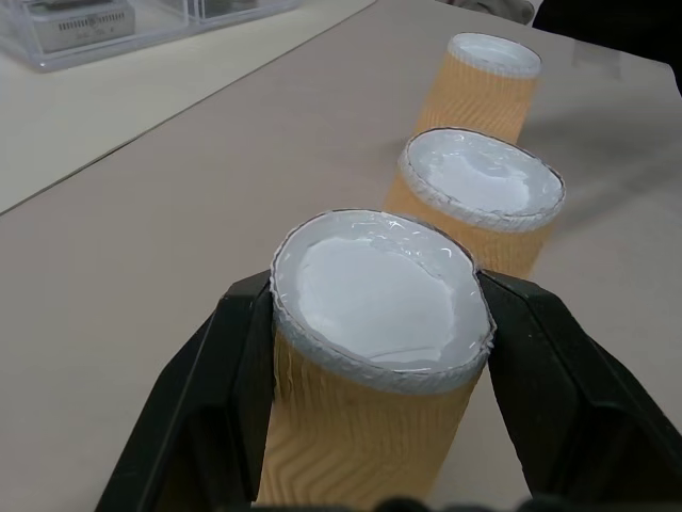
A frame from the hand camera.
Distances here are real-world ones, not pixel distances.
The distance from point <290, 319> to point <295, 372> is 1 centimetre.
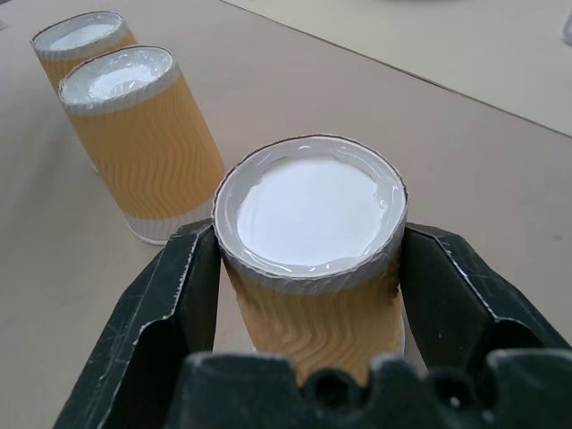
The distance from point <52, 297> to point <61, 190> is 9 centimetres.
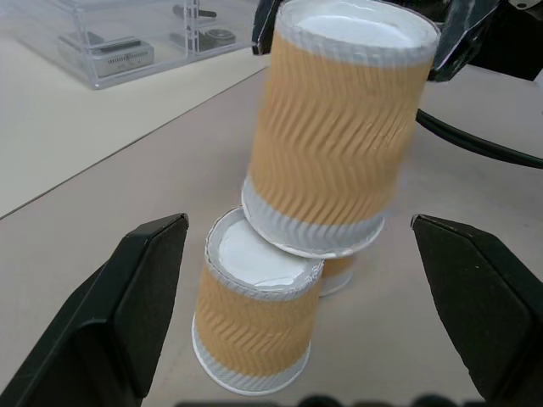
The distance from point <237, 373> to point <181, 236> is 10 centimetres.
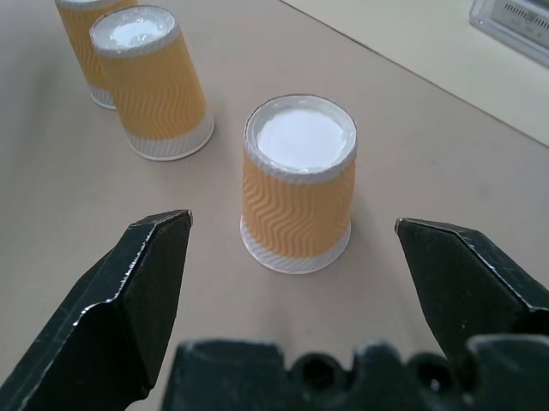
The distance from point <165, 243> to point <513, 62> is 39 centimetres.
